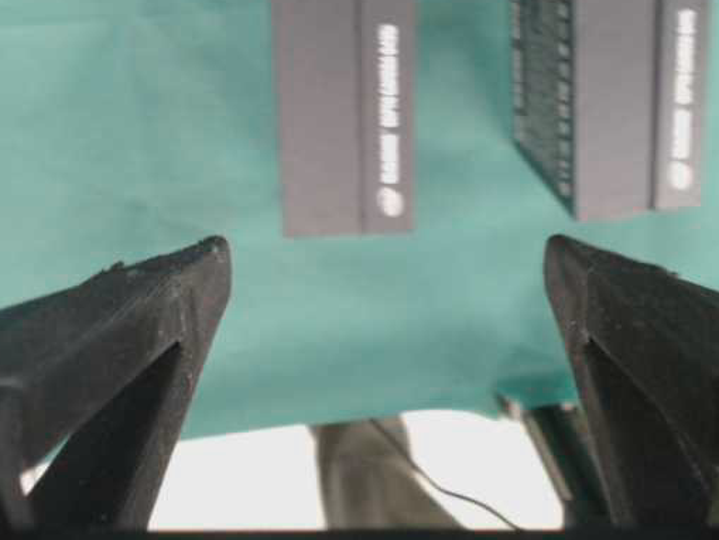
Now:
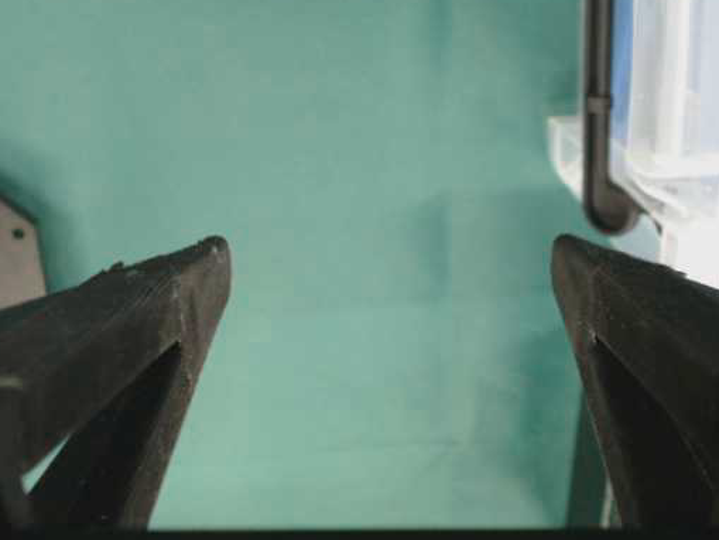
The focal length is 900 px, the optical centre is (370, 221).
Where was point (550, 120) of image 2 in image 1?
out of view
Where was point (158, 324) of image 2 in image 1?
on the gripper
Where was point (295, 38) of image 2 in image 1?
out of view
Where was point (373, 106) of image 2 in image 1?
out of view
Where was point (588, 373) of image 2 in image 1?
on the gripper
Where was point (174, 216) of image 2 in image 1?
out of view
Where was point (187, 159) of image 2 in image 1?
out of view
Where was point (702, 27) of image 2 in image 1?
out of view
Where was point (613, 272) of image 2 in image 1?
on the gripper
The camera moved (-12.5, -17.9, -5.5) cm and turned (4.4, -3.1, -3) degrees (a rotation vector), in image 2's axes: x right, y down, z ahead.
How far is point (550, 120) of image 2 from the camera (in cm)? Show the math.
Match in image 1: out of view, so can't triangulate
Depth by eye ~ 40.7 cm
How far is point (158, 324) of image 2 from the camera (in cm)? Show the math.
Match in image 1: it moves with the camera, so can't triangulate
Depth by eye ~ 13.2 cm
